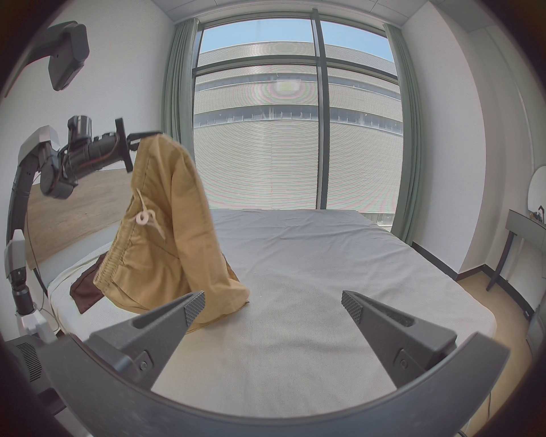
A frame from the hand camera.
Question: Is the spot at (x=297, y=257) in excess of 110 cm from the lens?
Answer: no

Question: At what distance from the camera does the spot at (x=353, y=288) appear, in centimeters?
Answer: It's 42.1 cm away.

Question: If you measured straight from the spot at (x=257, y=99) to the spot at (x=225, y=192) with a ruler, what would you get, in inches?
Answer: About 41.2 in apart.

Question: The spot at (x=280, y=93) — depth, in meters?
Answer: Around 1.243 m.

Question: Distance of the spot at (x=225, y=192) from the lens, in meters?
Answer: 1.533 m or so.

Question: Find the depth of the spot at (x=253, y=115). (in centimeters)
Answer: It's 131.1 cm away.

